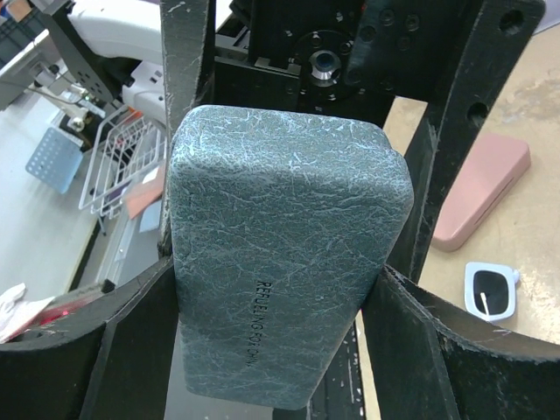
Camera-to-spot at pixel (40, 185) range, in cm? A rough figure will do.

250

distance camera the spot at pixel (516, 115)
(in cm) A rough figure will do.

52

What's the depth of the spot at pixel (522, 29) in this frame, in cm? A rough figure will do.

14

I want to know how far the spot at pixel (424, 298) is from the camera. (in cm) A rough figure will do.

10

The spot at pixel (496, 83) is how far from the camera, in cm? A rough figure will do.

14

